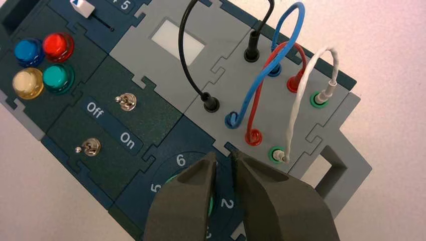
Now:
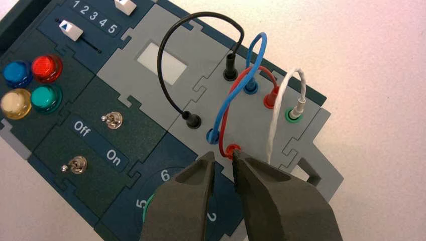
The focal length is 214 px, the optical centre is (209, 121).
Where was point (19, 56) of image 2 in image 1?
[29, 34]
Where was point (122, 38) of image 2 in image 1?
[136, 15]
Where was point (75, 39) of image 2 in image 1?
[86, 16]
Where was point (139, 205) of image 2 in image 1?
[154, 189]
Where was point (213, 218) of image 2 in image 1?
[230, 205]
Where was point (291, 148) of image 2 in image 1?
[315, 135]
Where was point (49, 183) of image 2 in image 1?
[63, 164]
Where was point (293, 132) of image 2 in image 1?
[318, 118]
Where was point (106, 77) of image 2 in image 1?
[119, 57]
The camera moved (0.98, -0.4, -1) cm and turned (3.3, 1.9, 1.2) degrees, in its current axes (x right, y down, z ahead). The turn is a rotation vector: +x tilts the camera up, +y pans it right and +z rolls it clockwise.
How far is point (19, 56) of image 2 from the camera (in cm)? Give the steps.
Same point in image 1: (29, 34)
Lens distortion: small
Corrected for the turn = (29, 34) rotated by (-3.3, -1.9, -1.2) degrees = (19, 50)
Parallax in y = 50 − 56 = -6 px, too small to triangulate
Estimated depth ≈ 23.4 cm
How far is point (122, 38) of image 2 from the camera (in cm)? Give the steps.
Same point in image 1: (136, 15)
Lens distortion: small
Corrected for the turn = (136, 15) rotated by (-3.3, -1.9, -1.2) degrees = (128, 30)
Parallax in y = 30 − 38 = -8 px, too small to triangulate
Estimated depth ≈ 22.2 cm
